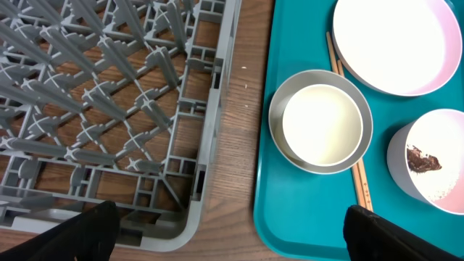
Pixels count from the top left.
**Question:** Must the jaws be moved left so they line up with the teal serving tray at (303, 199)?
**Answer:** No

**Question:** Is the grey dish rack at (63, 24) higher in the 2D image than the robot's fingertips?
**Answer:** Yes

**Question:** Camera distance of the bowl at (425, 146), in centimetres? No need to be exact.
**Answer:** 30 centimeters

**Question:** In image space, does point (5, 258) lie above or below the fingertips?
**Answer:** Below

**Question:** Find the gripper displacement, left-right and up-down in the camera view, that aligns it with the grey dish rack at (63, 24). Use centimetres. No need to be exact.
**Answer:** Left: 21 centimeters and up: 6 centimeters

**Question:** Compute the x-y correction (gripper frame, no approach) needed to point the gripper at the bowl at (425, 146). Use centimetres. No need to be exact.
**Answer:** Right: 25 centimeters and down: 8 centimeters

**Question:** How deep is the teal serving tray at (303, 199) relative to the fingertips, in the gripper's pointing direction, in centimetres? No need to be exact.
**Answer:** 16 centimeters

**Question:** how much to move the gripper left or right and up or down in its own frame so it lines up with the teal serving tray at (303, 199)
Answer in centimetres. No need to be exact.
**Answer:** Right: 9 centimeters and down: 13 centimeters

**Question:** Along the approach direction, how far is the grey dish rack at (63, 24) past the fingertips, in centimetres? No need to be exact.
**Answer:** 25 centimeters

